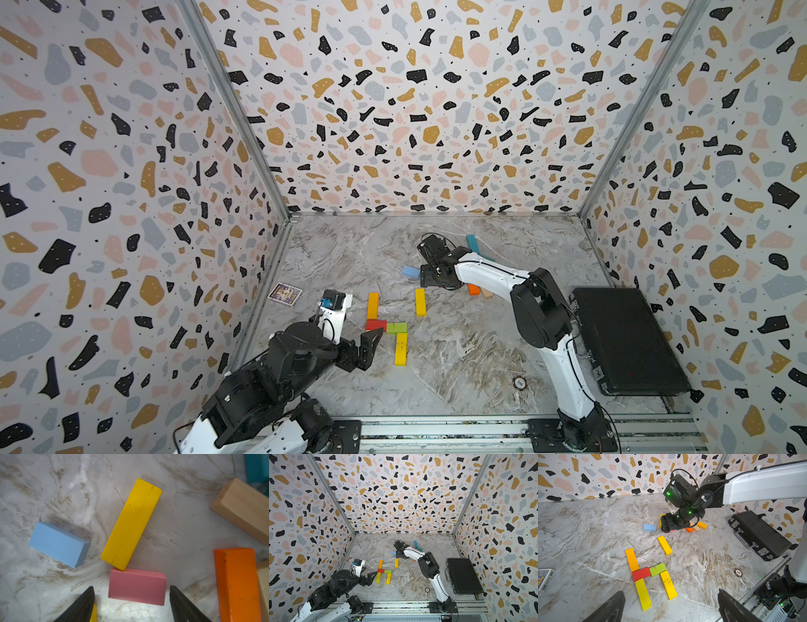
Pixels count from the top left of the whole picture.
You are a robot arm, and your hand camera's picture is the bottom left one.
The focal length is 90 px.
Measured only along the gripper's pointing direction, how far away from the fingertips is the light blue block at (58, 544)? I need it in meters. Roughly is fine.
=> 0.03 m or so.
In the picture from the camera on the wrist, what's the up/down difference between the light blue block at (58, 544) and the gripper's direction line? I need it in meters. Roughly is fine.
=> Jog 0.03 m up.
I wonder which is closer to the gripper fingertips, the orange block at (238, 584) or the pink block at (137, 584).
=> The closer one is the pink block.
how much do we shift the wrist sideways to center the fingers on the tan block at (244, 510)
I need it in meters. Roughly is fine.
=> 0.11 m right, roughly.
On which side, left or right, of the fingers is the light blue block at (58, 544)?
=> Left, that's it.
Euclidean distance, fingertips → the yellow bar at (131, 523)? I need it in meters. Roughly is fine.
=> 0.06 m in a straight line.
